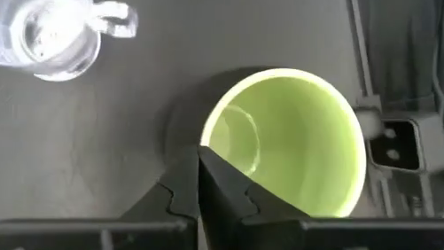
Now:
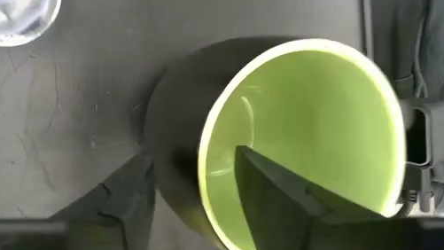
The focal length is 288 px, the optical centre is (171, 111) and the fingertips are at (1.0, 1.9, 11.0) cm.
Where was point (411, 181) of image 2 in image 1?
[410, 189]
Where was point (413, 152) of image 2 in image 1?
[407, 162]
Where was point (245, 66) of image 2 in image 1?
[229, 90]
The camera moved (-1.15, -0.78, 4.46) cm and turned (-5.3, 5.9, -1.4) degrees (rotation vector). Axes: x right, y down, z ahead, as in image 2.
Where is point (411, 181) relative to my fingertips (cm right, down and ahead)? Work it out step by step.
In image 1: (410, 189)
Lens distortion: small
Corrected for the turn = (410, 189) rotated by (5.3, -5.9, 1.4) degrees = (358, 161)
Shift in x = 358 - 411 = -53 px
Pixels from centre = 358 - 171 = 187 px
Depth = (focal length * move right - pixels from centre * move ahead) / shift = (288 * (-1.15) - 187 * 4.46) / (-53) = (-331.2 - 834.02) / (-53) = -1165.22 / (-53) = 22.0 cm
Right of the camera ≈ 18.7 cm
Down from the camera ≈ 5.4 cm
From the fingertips = (right, down, depth) - fingertips = (18.7, 5.4, 22.0) - (1.0, 1.9, 11.0) = (17.7, 3.5, 11.0) cm
Would closing now pinch that exact spot? no
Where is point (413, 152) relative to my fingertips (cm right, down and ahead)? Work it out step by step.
In image 1: (407, 162)
Lens distortion: small
Corrected for the turn = (407, 162) rotated by (5.3, -5.9, 1.4) degrees = (358, 137)
Shift in x = 358 - 413 = -55 px
Pixels from centre = 358 - 171 = 187 px
Depth = (focal length * move right - pixels from centre * move ahead) / shift = (288 * (-1.15) - 187 * 4.46) / (-55) = (-331.2 - 834.02) / (-55) = -1165.22 / (-55) = 21.2 cm
Right of the camera ≈ 18.1 cm
Down from the camera ≈ 3.0 cm
From the fingertips = (right, down, depth) - fingertips = (18.1, 3.0, 21.2) - (1.0, 1.9, 11.0) = (17.1, 1.1, 10.2) cm
Would closing now pinch that exact spot? no
